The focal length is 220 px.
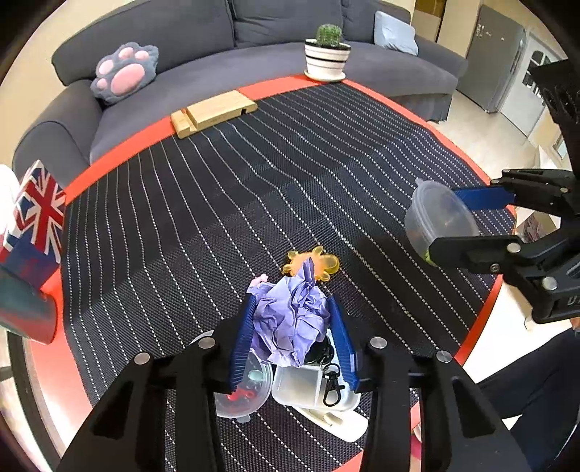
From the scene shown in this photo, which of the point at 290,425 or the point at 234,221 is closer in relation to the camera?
the point at 290,425

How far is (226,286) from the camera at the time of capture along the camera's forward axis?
16.9 centimetres

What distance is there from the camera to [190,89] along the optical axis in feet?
1.440

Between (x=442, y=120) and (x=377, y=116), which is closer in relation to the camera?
(x=377, y=116)

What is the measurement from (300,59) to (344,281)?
2.509ft

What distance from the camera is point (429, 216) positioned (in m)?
0.111

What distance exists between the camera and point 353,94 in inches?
13.60

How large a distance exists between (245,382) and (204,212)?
0.500 feet

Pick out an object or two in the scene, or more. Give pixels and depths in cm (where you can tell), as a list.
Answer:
- black carabiner (332,385): 12.2 cm
- small white compartment tray (305,390): 12.0 cm
- crumpled purple paper ball (290,320): 10.1 cm
- clear round tub (247,389)
- orange turtle toy (315,263)
- container (439,214): 11.7 cm

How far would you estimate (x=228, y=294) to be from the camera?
0.546 feet

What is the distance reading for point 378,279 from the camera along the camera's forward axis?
0.177 metres

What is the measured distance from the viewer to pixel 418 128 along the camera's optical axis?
0.296 meters

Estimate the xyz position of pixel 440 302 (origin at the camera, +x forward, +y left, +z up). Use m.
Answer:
(0.165, -0.134, -0.051)

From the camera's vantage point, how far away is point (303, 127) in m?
0.276

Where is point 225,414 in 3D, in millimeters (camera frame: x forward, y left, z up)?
(106, 42, -106)

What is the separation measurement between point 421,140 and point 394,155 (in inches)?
3.42

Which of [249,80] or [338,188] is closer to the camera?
[338,188]

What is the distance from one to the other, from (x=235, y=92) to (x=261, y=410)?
0.429 meters
